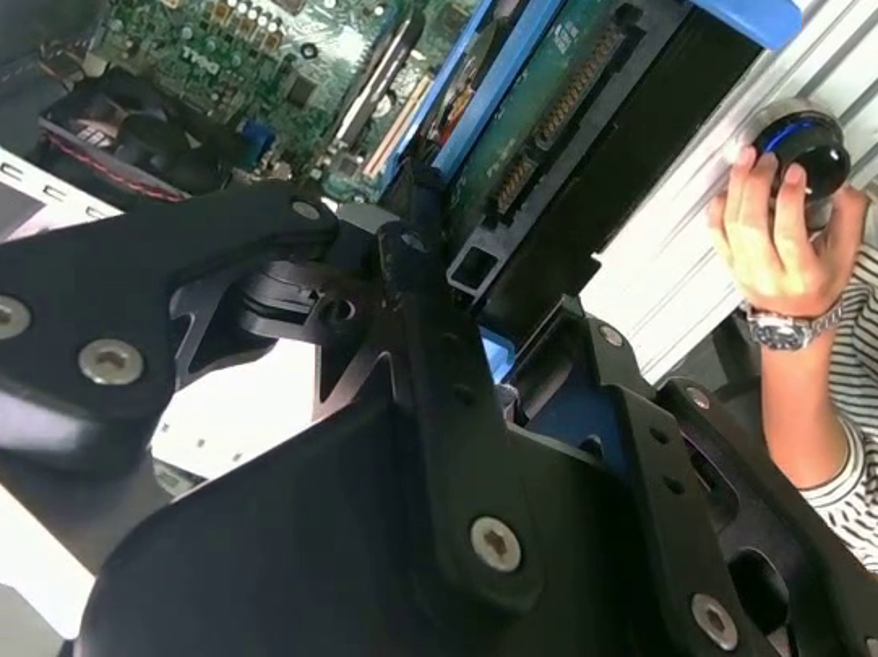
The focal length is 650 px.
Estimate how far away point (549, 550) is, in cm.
7.2
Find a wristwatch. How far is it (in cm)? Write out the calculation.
Pixel: (789, 325)
Edge pixels: (750, 330), (835, 325)
Span in pixels = √((835 − 750)² + (330 − 325)²) = 85 px
Actual span ≈ 6.6 cm
Depth = focal length × actual span / span in pixels = 650 × 6.6 / 85 = 50.5 cm
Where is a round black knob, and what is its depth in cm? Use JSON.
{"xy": [802, 154], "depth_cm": 43.4}
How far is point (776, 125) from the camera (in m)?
0.451
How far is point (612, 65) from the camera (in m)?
0.113
